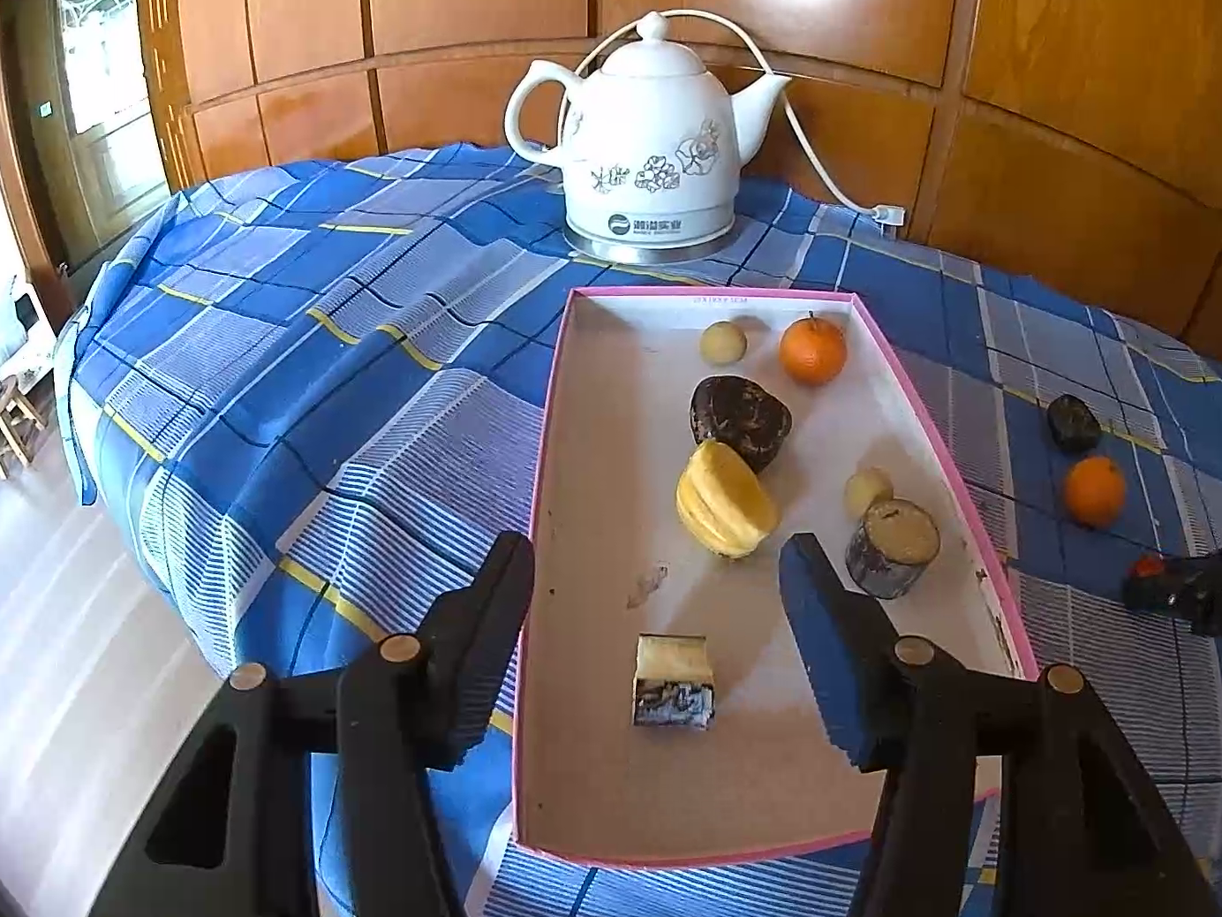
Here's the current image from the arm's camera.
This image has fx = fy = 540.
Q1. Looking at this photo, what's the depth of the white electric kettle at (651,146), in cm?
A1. That's 36.3 cm.

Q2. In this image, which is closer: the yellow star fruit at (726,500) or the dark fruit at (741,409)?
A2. Looks like the yellow star fruit.

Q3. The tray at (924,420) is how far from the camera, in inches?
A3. Its depth is about 9.9 in.

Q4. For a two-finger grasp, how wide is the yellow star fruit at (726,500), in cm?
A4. Around 4.3 cm, I'd say.

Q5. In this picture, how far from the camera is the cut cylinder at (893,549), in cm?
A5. The cut cylinder at (893,549) sits about 19.4 cm away.

